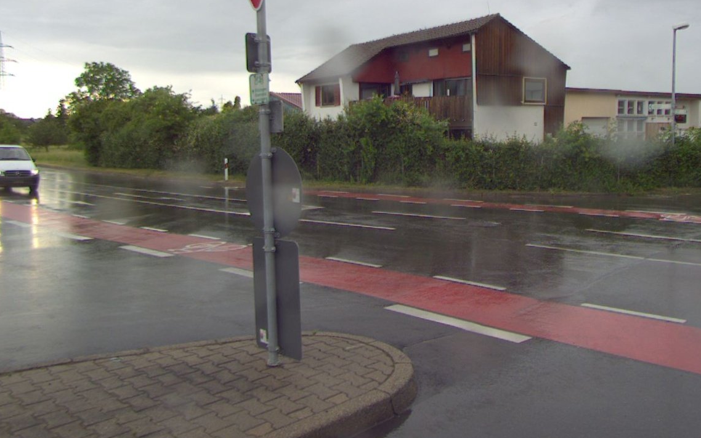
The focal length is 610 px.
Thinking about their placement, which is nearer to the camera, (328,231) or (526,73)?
(328,231)

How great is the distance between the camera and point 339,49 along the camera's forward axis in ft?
137

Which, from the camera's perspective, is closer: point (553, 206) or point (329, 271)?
point (329, 271)

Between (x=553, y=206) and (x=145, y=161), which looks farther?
(x=145, y=161)

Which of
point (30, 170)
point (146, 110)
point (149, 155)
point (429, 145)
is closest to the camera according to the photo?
point (429, 145)

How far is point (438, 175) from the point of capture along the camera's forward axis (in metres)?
23.8

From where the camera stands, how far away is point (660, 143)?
23.3m

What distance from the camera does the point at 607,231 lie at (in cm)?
2313

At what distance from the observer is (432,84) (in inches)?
1427

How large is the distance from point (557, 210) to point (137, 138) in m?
27.4

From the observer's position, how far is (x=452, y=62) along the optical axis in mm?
34075

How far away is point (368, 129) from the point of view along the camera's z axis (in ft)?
87.2

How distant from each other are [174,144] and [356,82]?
11.8 m

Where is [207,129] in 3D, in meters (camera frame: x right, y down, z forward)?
(-7.90, -4.75, 33.23)

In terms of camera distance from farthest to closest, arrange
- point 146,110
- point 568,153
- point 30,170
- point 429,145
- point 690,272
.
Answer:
1. point 146,110
2. point 30,170
3. point 429,145
4. point 568,153
5. point 690,272

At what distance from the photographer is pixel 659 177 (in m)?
23.5

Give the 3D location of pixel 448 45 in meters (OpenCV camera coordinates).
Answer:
(5.63, -9.55, 34.18)

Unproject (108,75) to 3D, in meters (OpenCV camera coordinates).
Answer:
(-30.31, -17.26, 74.70)

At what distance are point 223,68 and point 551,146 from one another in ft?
67.4

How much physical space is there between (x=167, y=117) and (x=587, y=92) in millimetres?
25753

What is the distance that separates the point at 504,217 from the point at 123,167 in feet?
83.0

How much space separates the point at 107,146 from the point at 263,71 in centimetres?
4173

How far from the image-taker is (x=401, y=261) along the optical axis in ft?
84.4
